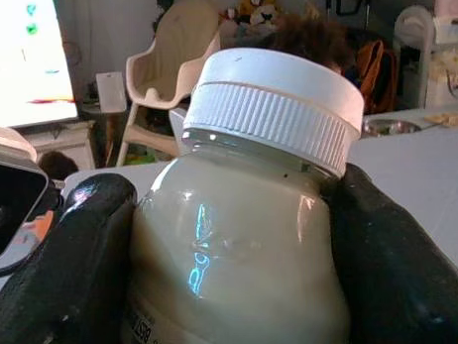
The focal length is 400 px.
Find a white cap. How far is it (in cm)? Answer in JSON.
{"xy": [278, 100], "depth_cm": 7.4}
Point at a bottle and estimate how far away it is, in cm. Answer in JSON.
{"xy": [236, 321], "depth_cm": 6.6}
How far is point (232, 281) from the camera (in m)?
0.07
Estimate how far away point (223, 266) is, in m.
0.07
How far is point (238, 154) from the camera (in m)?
0.08
